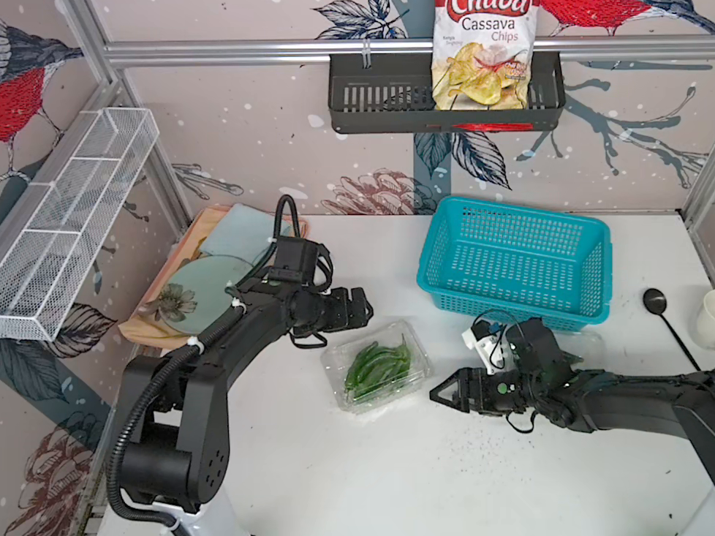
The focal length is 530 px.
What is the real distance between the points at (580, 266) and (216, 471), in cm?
84.6
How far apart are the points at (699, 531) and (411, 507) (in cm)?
40.6
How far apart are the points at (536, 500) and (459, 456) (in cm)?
13.5
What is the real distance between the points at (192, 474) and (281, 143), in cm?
78.5
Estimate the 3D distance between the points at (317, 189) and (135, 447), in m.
0.808
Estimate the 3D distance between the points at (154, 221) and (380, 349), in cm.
59.6
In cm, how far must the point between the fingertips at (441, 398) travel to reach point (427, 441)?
8.2
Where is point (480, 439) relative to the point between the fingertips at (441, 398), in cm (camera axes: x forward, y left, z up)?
1.5, -6.6, -7.3
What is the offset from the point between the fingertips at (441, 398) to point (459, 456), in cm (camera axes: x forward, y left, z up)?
-0.4, -2.9, -9.5
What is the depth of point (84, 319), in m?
0.918
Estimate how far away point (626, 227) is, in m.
1.197
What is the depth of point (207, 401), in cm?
47.7
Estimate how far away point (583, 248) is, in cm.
109.5
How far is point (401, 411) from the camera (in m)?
0.934
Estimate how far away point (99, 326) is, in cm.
96.1
